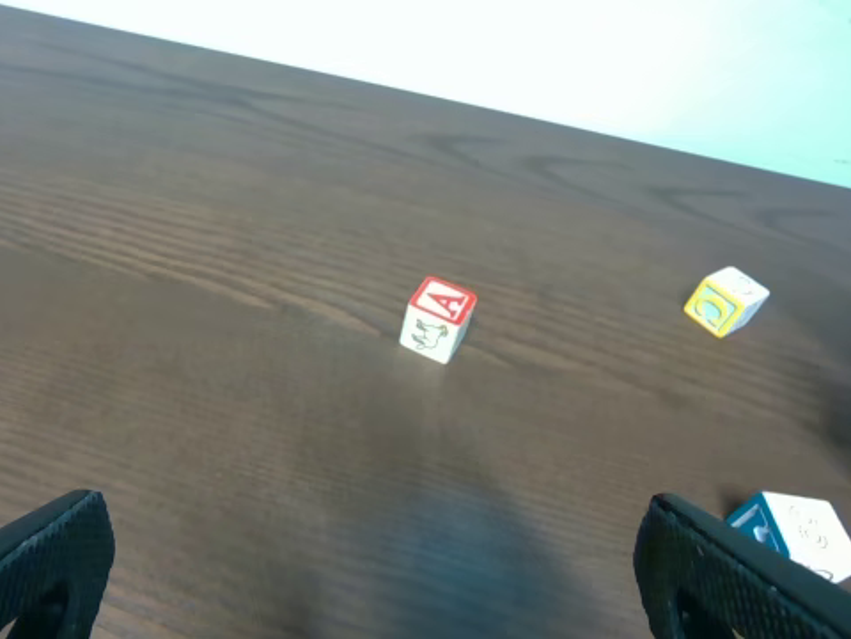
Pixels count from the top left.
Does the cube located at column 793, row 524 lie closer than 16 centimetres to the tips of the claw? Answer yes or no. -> No.
